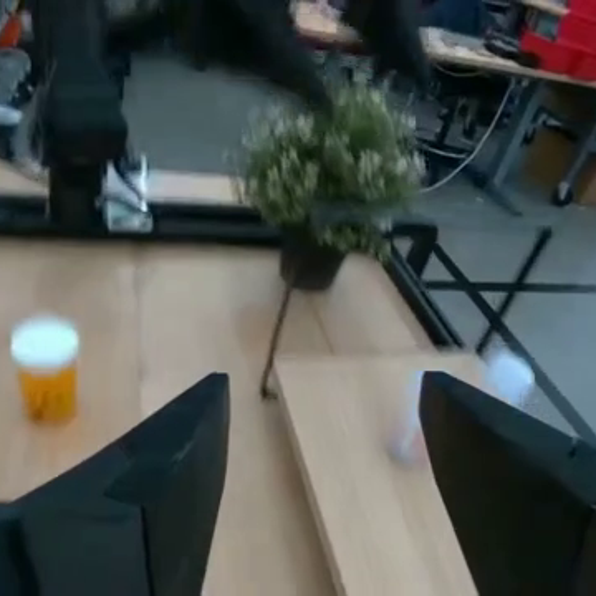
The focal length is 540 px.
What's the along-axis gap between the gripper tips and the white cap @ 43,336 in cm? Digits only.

24.7

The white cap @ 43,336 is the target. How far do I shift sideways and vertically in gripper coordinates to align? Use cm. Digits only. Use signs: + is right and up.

-17.3, -10.1

